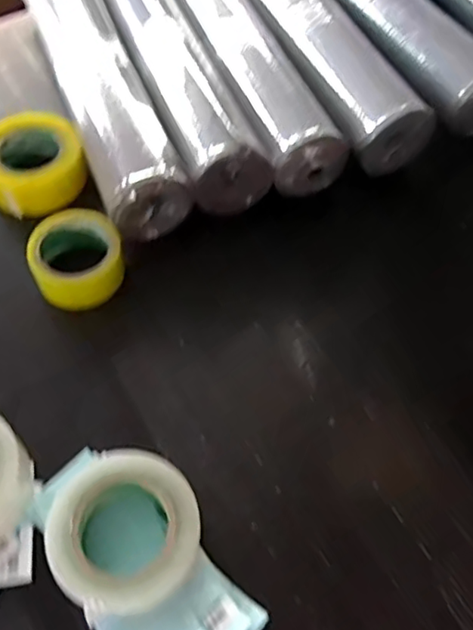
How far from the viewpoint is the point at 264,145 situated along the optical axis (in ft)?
2.288

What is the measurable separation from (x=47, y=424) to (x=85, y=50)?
1.611 feet

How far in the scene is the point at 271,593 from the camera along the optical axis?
0.495 m

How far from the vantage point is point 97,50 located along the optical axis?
755mm

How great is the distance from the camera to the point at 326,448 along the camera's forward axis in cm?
57.1

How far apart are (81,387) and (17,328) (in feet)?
0.354

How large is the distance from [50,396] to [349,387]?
303 millimetres

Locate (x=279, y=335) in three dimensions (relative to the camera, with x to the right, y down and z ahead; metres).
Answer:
(0.047, 0.022, 0.636)

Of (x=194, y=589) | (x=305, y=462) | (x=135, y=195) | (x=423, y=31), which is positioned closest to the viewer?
(x=194, y=589)

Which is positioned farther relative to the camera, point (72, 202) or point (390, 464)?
point (72, 202)

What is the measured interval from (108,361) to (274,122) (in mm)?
362

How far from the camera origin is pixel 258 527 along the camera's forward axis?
52.4cm

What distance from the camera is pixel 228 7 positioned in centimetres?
82.9

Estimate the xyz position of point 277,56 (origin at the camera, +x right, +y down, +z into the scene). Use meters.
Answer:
(0.054, -0.339, 0.770)

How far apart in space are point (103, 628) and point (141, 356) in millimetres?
252

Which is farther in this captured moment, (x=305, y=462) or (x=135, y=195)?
(x=135, y=195)

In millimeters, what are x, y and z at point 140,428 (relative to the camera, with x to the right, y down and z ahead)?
(-94, 112, 572)

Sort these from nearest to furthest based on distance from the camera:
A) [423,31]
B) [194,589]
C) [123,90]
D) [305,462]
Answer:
[194,589]
[305,462]
[123,90]
[423,31]

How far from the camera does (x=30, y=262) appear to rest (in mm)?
614

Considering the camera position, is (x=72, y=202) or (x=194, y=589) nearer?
(x=194, y=589)

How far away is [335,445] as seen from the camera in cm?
57.4

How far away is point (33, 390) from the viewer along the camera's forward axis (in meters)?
0.574

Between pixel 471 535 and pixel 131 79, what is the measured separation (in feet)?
2.068
